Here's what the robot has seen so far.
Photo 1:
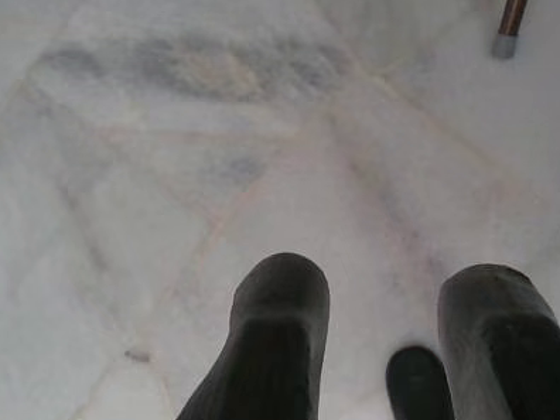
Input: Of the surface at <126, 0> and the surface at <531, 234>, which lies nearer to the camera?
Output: the surface at <531, 234>
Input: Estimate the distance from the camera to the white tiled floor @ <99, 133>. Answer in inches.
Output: ~27.7 inches
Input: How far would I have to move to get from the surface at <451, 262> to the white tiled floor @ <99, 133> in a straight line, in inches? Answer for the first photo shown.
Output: ~16.8 inches
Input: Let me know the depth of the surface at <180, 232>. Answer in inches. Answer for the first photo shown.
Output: ~26.3 inches
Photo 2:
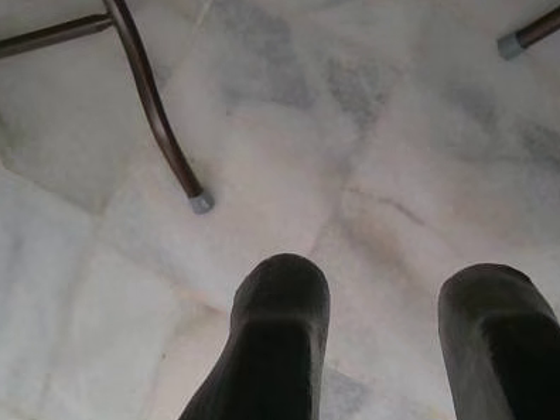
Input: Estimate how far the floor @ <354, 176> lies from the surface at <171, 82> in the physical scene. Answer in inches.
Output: ~10.1 inches
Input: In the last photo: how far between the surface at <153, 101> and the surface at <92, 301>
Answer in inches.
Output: ~10.7 inches
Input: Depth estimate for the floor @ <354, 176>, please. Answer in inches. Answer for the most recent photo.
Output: ~25.9 inches
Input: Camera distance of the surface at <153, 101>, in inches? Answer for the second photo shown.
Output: ~24.9 inches
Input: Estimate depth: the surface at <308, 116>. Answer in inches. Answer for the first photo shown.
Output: ~25.7 inches
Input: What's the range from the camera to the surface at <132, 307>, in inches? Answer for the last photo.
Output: ~28.4 inches
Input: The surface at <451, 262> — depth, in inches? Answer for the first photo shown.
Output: ~23.7 inches
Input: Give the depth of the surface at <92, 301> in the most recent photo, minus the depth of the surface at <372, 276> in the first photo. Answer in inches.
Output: 4.8 inches
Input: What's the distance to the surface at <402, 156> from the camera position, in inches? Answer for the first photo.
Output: ~24.6 inches
